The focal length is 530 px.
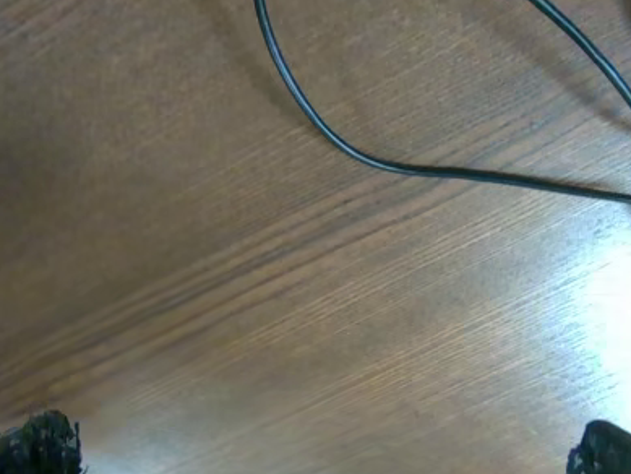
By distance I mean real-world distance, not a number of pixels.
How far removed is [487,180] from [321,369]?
13.9cm

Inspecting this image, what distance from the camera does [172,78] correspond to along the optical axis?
274 millimetres

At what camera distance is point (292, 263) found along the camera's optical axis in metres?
0.290

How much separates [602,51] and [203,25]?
0.200 metres

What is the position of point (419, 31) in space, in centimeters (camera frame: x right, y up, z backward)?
(5.2, 10.2, -26.3)

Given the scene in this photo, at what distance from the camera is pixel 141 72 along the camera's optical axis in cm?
27.4

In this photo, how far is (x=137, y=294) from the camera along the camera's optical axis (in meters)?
0.298

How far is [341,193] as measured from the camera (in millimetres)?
281

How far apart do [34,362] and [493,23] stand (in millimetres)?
314

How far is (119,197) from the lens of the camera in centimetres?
28.7

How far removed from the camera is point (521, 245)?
11.09 inches

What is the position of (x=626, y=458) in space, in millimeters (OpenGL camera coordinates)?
(47, -34, -77)

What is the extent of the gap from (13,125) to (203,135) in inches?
3.99

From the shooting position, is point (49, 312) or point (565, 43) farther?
point (49, 312)

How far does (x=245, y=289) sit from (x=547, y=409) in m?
0.189

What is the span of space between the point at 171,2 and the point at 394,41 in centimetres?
11.3

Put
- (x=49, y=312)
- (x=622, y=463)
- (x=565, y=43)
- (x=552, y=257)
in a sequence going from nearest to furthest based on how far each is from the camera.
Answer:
(x=622, y=463), (x=565, y=43), (x=552, y=257), (x=49, y=312)

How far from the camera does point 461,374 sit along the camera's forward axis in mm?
298

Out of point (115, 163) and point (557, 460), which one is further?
point (557, 460)

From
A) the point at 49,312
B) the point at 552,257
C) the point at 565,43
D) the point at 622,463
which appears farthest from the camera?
the point at 49,312

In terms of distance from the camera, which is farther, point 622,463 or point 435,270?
point 435,270

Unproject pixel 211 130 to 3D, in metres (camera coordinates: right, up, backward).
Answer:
(-0.054, 0.055, -0.278)

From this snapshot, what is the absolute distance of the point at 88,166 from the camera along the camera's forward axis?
0.285 meters
